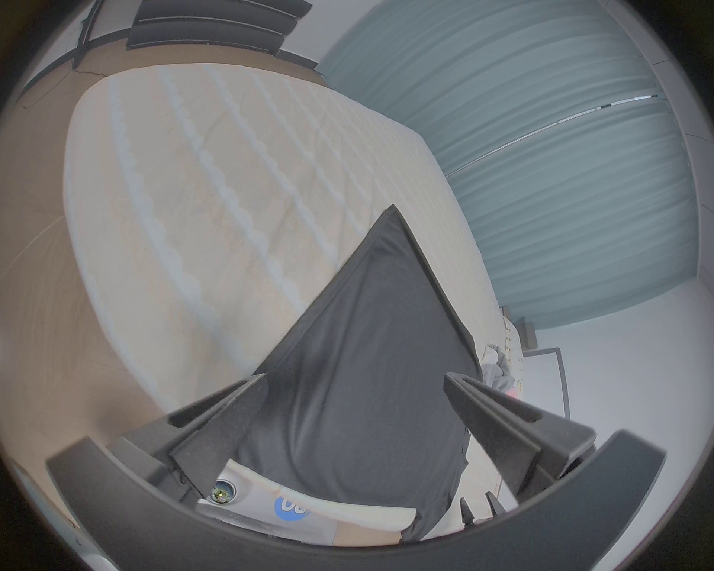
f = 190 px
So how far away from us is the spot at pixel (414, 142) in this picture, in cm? about 81 cm
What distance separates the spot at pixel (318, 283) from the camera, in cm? about 22 cm
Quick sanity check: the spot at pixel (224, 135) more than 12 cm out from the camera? yep
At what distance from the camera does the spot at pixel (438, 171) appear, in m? about 0.99 m
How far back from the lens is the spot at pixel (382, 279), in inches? about 11 in
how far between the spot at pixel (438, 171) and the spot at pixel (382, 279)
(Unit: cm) about 106 cm
